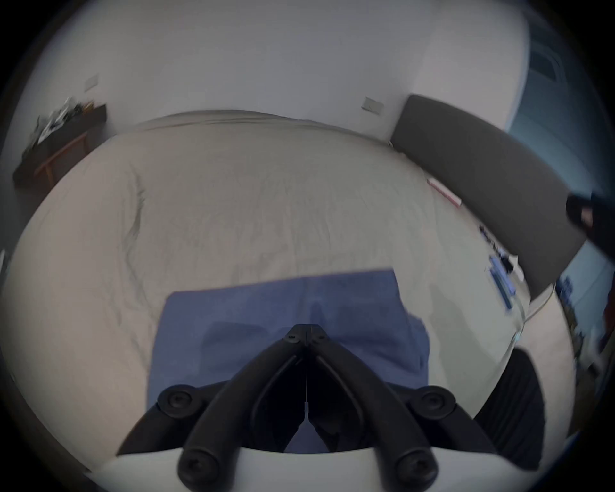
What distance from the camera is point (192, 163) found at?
1.222ft

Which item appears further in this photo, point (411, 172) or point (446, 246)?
point (411, 172)

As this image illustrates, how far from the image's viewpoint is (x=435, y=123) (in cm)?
80.6

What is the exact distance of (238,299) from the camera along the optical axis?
182 millimetres

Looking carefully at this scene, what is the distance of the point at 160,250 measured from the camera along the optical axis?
19.8 cm

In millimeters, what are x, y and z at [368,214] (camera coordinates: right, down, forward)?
(129, -69, 370)

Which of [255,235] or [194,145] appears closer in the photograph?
[255,235]

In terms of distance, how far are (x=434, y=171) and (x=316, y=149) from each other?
32.48 inches

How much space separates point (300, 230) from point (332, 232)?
2.15 inches

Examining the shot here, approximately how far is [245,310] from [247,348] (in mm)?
41

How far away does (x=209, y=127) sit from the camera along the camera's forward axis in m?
0.618

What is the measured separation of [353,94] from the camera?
96.0 centimetres

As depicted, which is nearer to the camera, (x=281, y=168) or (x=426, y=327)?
(x=426, y=327)

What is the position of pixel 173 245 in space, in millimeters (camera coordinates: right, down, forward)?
(-188, -2, 210)

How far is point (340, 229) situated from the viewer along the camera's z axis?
31.2 centimetres

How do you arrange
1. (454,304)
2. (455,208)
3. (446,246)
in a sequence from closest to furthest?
(454,304)
(446,246)
(455,208)

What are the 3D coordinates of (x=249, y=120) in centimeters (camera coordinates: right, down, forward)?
(-30.3, -65.4, 76.5)

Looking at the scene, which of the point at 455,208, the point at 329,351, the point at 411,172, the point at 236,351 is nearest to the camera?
the point at 329,351

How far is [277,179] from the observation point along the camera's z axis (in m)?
0.386

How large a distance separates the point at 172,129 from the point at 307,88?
0.856 meters

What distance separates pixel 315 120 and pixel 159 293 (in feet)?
4.388

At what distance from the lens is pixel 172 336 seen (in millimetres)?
135

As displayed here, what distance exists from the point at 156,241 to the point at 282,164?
353 mm
